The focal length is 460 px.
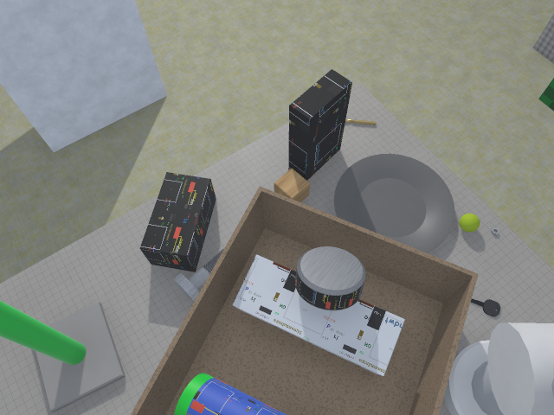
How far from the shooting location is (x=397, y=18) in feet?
7.183

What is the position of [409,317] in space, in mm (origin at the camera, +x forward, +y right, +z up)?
(660, 190, -158)

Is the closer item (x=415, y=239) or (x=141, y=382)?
(x=141, y=382)

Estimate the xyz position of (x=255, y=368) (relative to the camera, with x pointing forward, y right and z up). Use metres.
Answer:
(0.631, -0.029, -0.221)

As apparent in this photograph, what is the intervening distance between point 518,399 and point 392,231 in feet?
1.063

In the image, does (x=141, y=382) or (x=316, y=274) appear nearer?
(x=316, y=274)

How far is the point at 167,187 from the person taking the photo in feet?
2.285

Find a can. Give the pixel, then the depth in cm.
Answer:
[330, 278], 55.1 cm

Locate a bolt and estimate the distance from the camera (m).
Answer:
(196, 279), 0.660 m

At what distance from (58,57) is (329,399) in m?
1.457

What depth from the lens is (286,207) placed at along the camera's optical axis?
63.7cm

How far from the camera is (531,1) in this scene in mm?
2231

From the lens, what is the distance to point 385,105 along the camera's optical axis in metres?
1.945

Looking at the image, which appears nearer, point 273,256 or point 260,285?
point 260,285

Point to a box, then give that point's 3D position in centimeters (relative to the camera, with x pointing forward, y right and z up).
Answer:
(318,124), at (65.6, 5.8, 11.9)

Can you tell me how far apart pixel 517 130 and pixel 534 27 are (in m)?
0.634

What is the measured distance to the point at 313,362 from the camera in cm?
63.3

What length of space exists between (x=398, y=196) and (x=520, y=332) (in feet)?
1.130

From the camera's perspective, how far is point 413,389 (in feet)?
2.018

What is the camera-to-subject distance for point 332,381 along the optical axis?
0.621m
